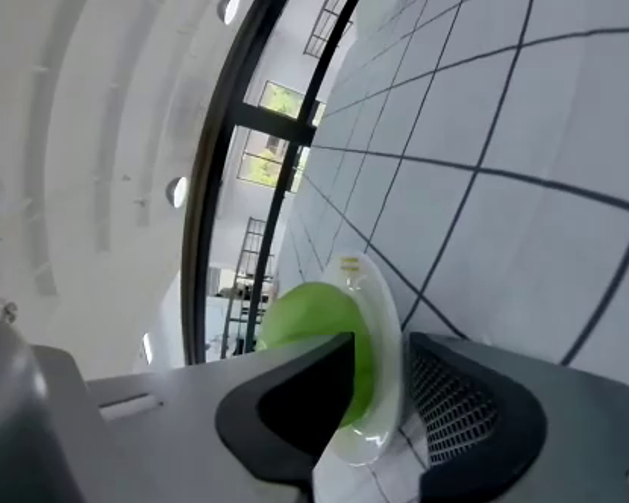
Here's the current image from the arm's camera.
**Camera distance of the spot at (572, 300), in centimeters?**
3.8cm.

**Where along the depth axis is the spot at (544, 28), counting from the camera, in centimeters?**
3.5cm.

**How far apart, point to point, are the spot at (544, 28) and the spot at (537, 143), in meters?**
0.061m.

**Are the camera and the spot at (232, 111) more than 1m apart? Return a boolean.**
False

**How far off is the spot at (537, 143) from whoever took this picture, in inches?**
1.9in.

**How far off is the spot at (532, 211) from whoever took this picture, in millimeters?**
52mm.

